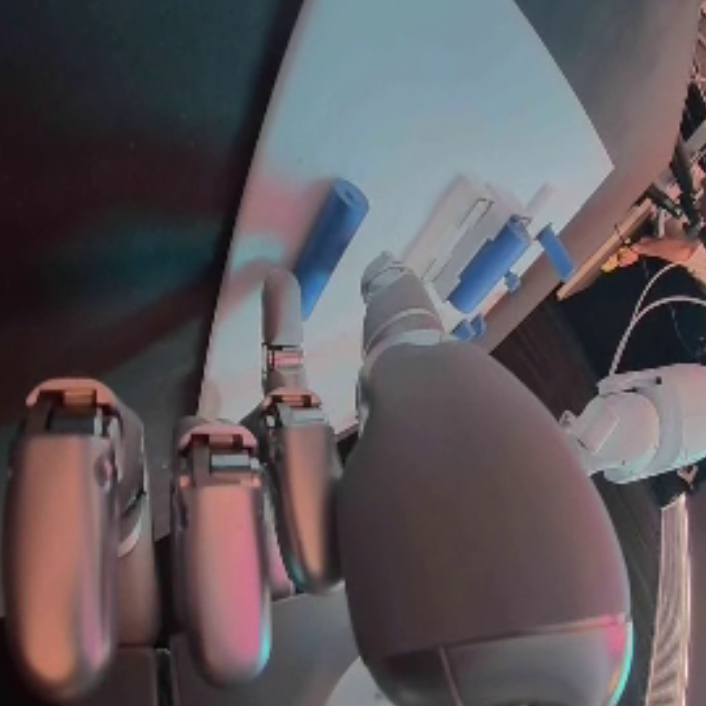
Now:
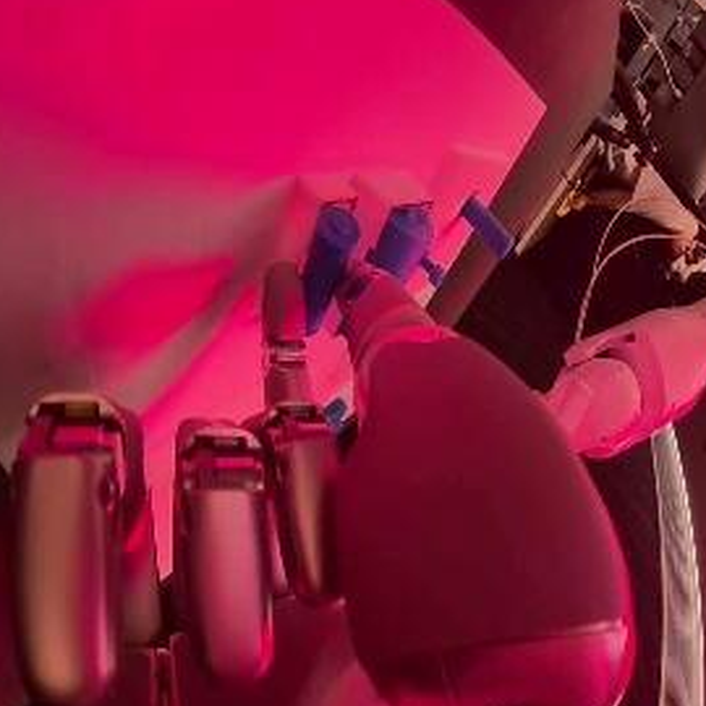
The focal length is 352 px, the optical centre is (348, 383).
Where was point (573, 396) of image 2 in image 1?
[599, 421]
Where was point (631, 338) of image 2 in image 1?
[658, 382]
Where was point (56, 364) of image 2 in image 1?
[298, 237]
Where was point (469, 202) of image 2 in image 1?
[545, 229]
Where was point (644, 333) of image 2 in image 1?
[670, 380]
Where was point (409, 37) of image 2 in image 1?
[543, 104]
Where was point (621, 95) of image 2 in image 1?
[678, 166]
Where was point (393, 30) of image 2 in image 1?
[537, 97]
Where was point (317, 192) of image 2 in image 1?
[474, 188]
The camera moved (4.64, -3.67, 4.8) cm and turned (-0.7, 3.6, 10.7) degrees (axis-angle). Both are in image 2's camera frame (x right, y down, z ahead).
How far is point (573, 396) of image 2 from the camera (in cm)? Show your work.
In image 1: (599, 421)
Lens distortion: too large to triangulate
Depth by eye ≈ 32.6 cm
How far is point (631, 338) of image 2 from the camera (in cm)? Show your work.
In image 1: (658, 382)
Lens distortion: too large to triangulate
Depth by eye ≈ 31.6 cm
